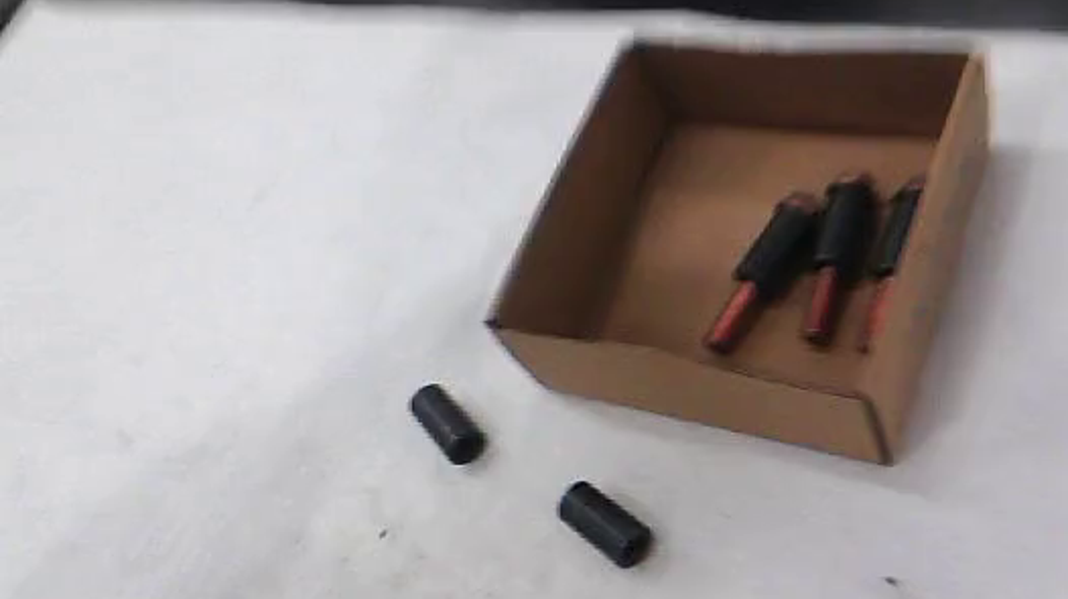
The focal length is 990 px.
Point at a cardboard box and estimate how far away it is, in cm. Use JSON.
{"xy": [691, 374], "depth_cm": 34.4}
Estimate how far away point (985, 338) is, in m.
0.355
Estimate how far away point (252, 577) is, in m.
0.399
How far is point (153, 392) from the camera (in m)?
0.462
